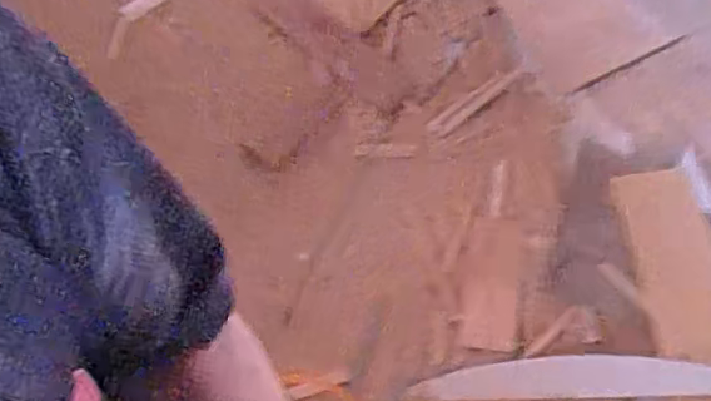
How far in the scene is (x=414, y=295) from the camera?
1.47m

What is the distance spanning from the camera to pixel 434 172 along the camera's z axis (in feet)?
5.19

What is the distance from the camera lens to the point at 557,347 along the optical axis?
1.40m

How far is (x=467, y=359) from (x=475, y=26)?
74.8cm

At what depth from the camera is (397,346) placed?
4.767 ft

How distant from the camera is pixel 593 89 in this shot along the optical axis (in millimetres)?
1615

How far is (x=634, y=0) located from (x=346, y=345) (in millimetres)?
998

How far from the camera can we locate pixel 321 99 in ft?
5.83

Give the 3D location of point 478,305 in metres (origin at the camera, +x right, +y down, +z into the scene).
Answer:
(0.243, 0.206, 1.438)

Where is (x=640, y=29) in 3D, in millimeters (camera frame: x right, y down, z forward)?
(634, -381, 1624)

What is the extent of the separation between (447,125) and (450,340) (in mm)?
476

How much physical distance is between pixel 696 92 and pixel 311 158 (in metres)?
0.85

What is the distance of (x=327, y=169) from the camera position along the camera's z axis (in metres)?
1.67

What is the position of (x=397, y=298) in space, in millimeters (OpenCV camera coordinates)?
(85, 200, 1481)

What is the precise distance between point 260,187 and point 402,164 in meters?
0.33

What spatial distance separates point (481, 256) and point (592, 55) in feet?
1.79

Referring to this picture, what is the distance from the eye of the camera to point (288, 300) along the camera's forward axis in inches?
59.52

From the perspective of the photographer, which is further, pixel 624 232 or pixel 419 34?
pixel 419 34

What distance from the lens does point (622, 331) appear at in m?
1.39

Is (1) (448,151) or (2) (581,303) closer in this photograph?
(2) (581,303)

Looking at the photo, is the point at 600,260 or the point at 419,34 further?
the point at 419,34
